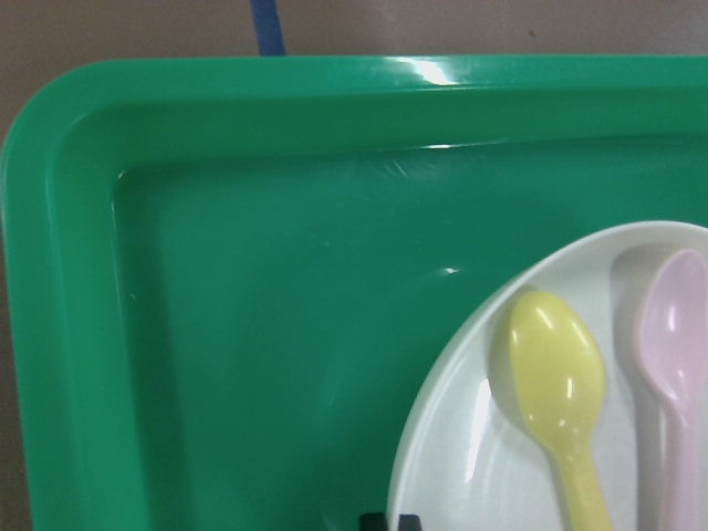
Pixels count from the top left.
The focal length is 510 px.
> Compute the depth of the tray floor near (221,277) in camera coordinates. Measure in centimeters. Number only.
17.6
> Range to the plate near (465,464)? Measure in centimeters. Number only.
16.6
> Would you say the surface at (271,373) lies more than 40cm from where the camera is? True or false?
False
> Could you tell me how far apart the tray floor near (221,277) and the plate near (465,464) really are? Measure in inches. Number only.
4.0
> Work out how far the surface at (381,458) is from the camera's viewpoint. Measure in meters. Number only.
0.187
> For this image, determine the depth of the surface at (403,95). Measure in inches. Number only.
6.7
